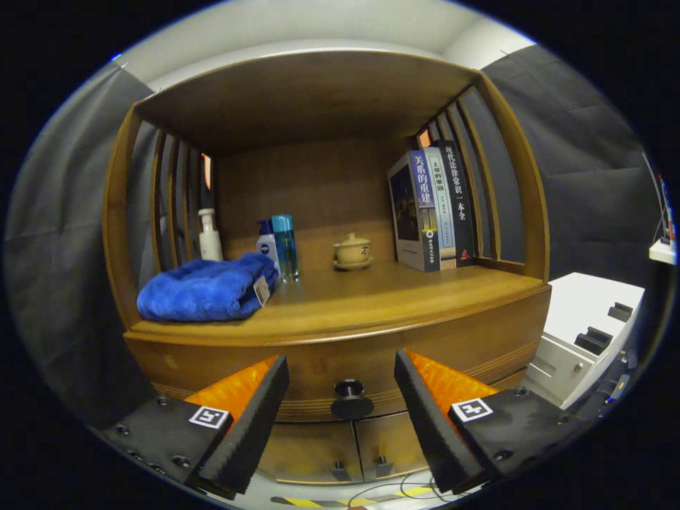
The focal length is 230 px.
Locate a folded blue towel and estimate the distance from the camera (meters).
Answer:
(204, 290), 0.225 meters

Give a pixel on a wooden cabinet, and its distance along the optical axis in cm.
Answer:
[333, 333], 20.3 cm

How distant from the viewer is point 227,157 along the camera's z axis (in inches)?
21.04

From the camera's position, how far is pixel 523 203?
9.32 inches

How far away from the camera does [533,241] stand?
228 millimetres

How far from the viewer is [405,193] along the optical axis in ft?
1.423

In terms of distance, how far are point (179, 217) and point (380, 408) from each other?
0.482 meters

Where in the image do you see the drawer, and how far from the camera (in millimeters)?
(347, 372), 198 millimeters

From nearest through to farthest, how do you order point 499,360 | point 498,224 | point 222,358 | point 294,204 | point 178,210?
point 222,358, point 499,360, point 498,224, point 178,210, point 294,204

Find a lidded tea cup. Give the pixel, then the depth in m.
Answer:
(353, 251), 0.477 m

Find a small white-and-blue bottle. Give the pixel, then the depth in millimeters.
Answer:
[265,244], 479 millimeters

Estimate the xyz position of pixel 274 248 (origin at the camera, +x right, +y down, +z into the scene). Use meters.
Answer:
(-0.136, -0.017, 0.469)

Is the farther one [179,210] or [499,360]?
[179,210]

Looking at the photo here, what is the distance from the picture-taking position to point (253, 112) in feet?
1.135

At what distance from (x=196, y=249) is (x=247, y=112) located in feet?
1.101

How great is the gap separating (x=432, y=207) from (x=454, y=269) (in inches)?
5.15

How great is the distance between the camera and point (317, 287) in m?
0.359

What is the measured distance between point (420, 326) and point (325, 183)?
467mm

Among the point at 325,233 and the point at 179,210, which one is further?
the point at 325,233

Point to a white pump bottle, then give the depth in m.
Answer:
[208, 237], 0.431 m

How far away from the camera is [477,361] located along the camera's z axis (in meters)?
0.212

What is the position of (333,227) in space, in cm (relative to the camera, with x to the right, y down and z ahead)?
(-1.5, -7.9, 56.5)

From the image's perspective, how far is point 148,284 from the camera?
23.5 centimetres
